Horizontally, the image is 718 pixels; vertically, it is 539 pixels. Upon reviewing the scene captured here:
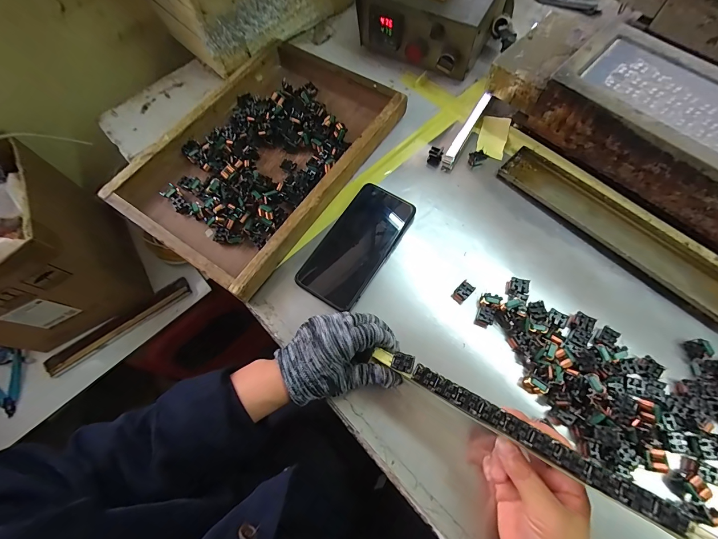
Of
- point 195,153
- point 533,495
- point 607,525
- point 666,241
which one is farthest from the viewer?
point 195,153

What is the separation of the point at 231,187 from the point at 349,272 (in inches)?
7.40

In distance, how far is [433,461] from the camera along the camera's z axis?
31.9 cm

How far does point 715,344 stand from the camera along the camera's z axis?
34.0 cm

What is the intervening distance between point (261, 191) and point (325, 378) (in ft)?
0.797

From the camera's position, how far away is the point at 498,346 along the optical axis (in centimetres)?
35.9

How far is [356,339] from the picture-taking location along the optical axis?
0.299 m

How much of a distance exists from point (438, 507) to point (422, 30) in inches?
22.17

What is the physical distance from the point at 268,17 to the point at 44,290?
1.721 ft

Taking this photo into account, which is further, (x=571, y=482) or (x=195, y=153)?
(x=195, y=153)

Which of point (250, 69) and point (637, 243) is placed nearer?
point (637, 243)

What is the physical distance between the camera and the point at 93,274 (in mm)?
516

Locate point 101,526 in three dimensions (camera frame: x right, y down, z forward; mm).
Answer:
(-163, 162, 205)

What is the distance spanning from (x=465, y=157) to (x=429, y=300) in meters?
0.216

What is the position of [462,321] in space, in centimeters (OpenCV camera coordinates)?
(11.7, 5.9, 36.6)

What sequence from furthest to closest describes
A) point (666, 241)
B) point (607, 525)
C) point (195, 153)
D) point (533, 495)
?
point (195, 153)
point (666, 241)
point (607, 525)
point (533, 495)

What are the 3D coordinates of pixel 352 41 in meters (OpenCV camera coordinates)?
(-0.010, -0.371, 0.528)

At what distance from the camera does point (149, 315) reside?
62.8 centimetres

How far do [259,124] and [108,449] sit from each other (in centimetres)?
39.1

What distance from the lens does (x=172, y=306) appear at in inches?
25.07

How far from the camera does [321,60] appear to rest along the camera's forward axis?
47.6 centimetres

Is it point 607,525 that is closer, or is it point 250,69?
point 607,525

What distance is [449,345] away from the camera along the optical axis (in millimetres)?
344
